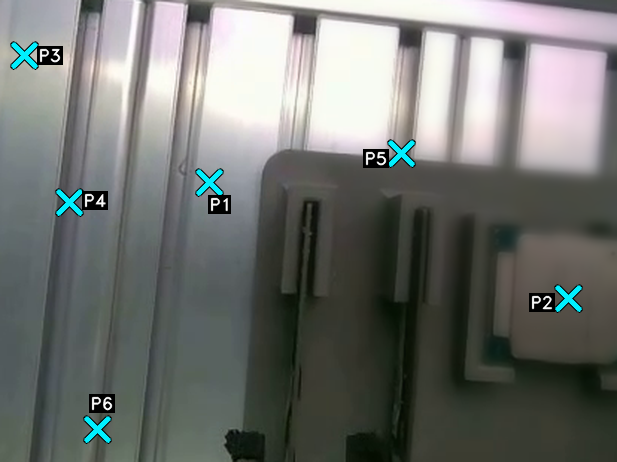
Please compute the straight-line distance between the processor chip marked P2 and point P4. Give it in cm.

About 17.8 cm

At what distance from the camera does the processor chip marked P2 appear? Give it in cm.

About 20.2 cm

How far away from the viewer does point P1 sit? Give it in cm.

About 21.3 cm

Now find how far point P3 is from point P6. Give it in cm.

About 14.0 cm

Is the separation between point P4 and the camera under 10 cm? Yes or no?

No

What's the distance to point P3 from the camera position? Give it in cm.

About 21.0 cm

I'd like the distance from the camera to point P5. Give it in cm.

About 22.2 cm

